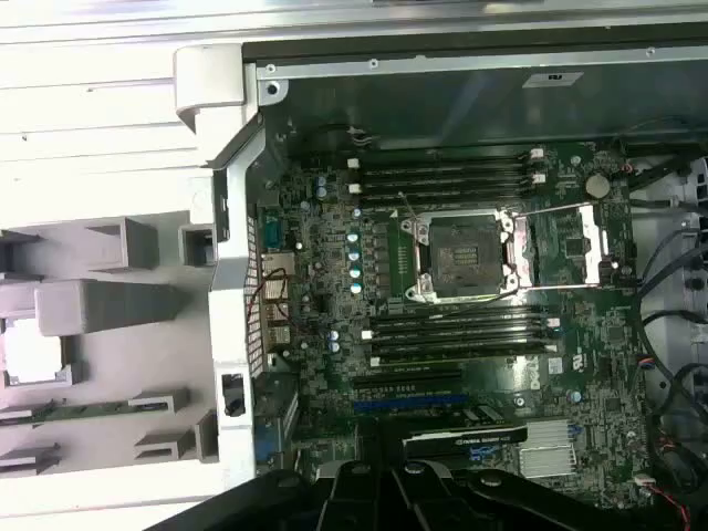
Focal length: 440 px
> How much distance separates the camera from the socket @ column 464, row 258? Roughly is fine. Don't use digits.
thirty-six centimetres
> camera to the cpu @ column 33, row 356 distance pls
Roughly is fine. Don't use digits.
thirty-five centimetres
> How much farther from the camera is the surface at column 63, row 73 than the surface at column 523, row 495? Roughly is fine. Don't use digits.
twenty-seven centimetres
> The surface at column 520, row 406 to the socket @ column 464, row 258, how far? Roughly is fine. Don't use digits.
thirteen centimetres
